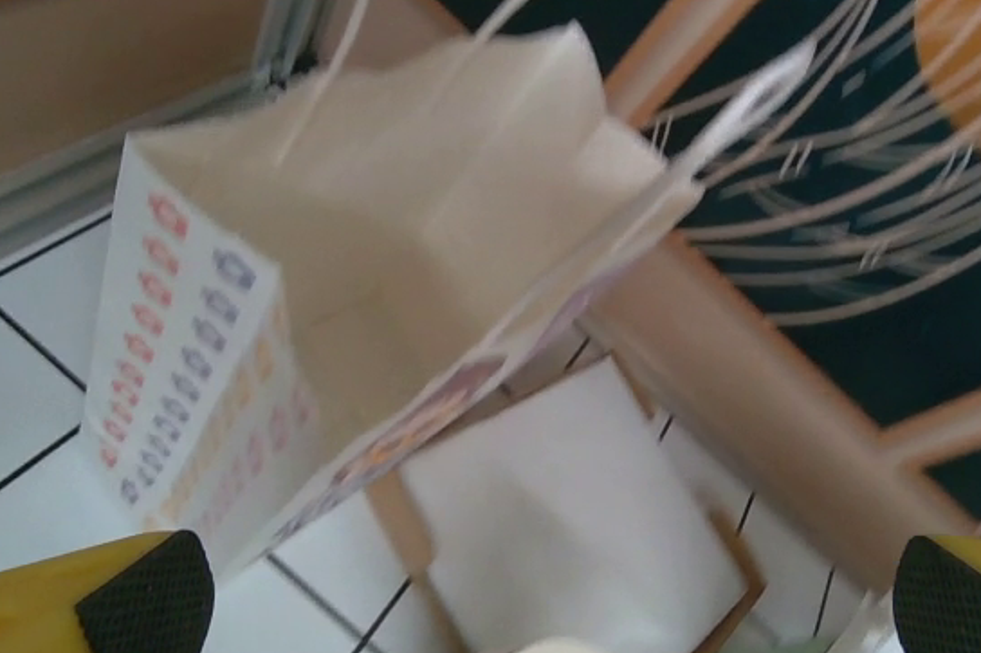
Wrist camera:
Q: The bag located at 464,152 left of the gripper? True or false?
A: True
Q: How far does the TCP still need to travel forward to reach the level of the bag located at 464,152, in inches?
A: Around 10.9 inches to go.
